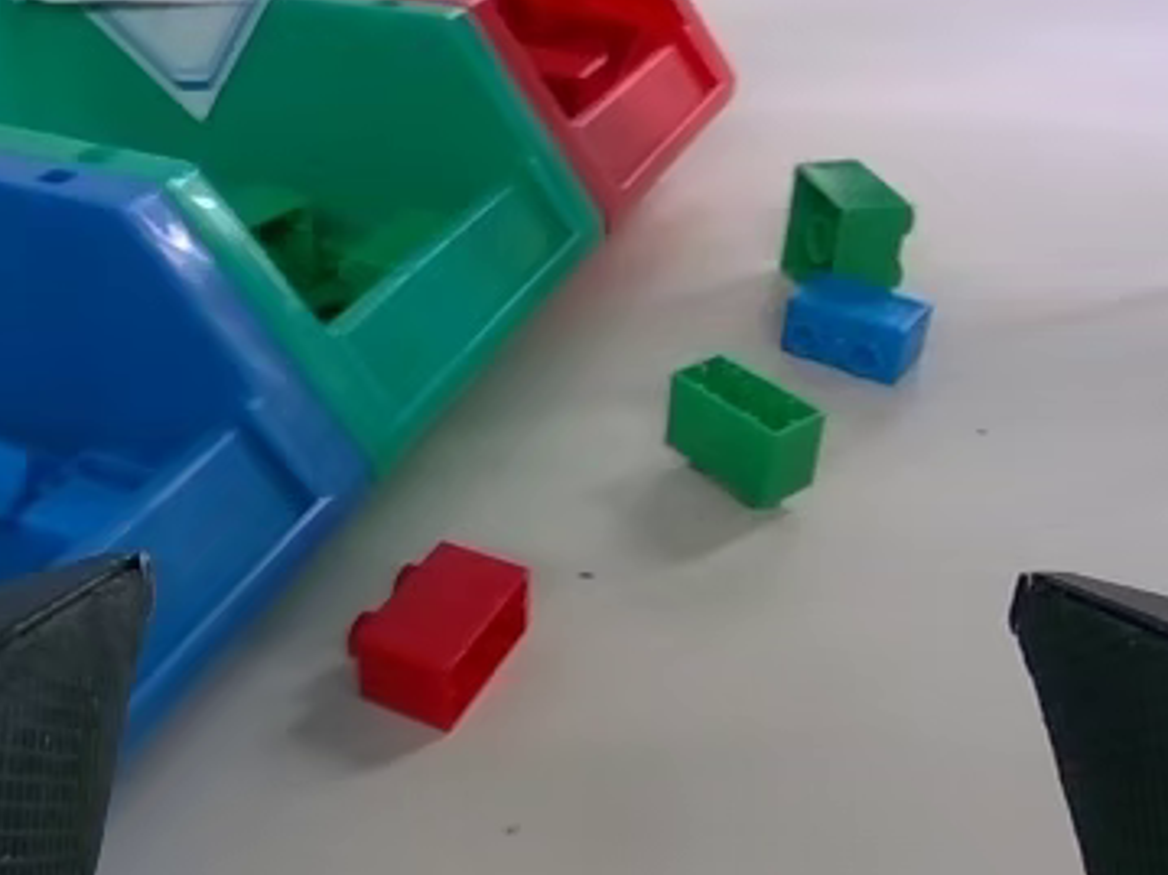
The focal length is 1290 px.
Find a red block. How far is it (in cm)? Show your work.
Position in the image: (453, 619)
Opposite edges: (382, 704), (494, 556)
Apparent size = √((494 − 382)² + (704 − 556)²) = 186 px
True size ≈ 3.6 cm
Depth = focal length × true size / apparent size = 1290 × 3.6 / 186 = 25.0 cm
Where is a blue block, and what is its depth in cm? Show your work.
Position in the image: (854, 326)
Opposite edges: (787, 310), (922, 346)
Apparent size = √((922 − 787)² + (346 − 310)²) = 140 px
True size ≈ 3.5 cm
Depth = focal length × true size / apparent size = 1290 × 3.5 / 140 = 32.2 cm
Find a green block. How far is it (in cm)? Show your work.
Position in the image: (743, 430)
Opposite edges: (672, 394), (813, 474)
Apparent size = √((813 − 672)² + (474 − 394)²) = 162 px
True size ≈ 3.6 cm
Depth = focal length × true size / apparent size = 1290 × 3.6 / 162 = 28.7 cm
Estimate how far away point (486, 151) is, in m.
0.326
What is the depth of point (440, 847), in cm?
21.0
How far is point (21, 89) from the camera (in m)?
0.360
